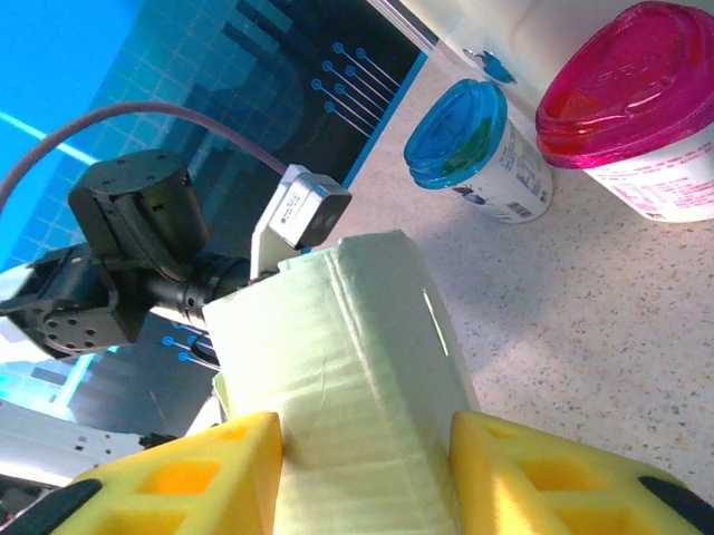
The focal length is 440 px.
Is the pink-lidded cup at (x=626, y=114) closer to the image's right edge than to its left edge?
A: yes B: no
A
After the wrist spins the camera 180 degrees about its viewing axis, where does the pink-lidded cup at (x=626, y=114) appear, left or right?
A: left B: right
A
